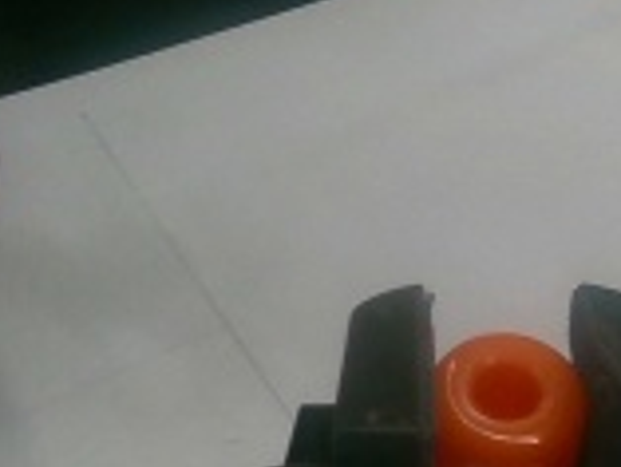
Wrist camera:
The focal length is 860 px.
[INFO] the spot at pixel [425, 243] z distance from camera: 0.31 m
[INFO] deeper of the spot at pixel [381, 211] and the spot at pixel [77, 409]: The spot at pixel [381, 211]
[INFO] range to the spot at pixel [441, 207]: 0.33 m
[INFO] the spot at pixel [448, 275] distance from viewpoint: 0.29 m
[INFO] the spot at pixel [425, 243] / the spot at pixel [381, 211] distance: 0.03 m
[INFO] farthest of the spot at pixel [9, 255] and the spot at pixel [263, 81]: The spot at pixel [263, 81]
